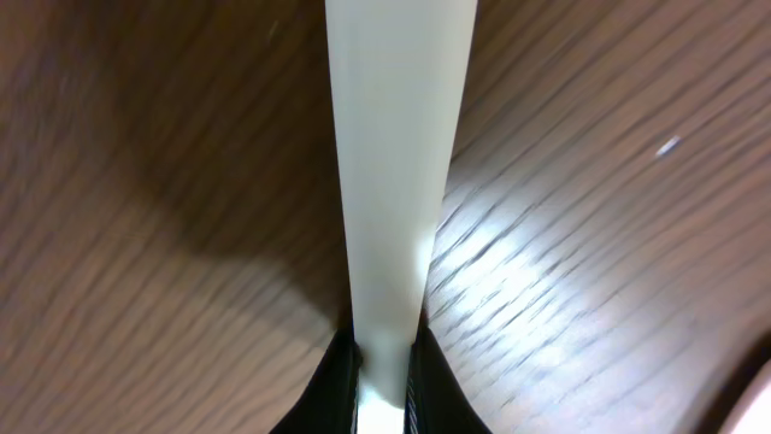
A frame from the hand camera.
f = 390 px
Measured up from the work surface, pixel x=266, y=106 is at 0.000 m.
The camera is 0.069 m above the work surface.
